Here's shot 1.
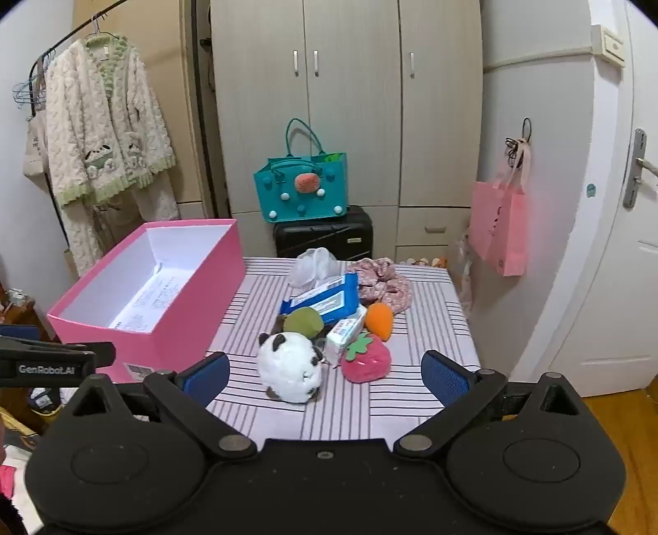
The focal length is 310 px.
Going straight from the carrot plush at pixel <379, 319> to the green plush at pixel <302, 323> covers 11 centimetres.
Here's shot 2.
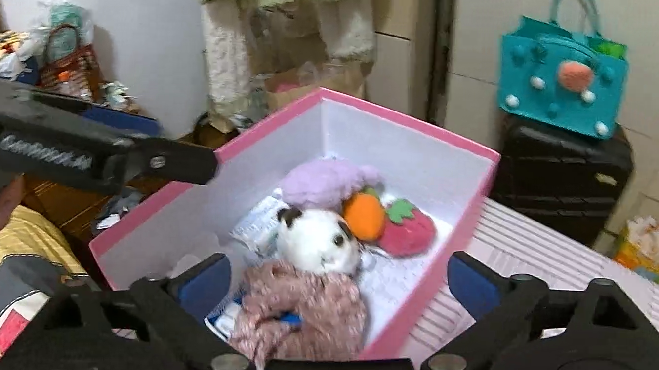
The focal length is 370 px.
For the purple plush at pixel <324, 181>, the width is 8 centimetres.
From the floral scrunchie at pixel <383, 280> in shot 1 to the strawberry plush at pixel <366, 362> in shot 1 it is 16 centimetres.
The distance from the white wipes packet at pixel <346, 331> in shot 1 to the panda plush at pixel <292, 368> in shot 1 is 9 centimetres.
